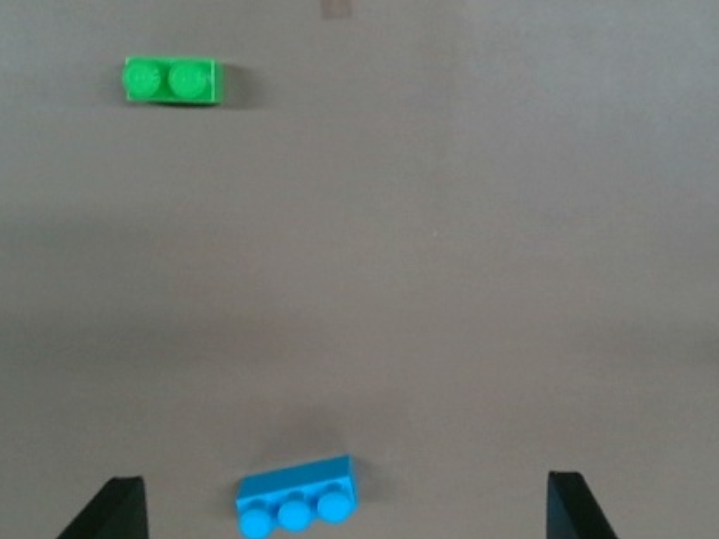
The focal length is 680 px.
Give a pixel on a blue brick, and its distance along the optical axis in mm.
(297, 498), 561 mm
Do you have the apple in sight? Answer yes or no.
No.
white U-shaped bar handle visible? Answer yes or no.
No.
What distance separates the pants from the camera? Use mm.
Not in this picture.
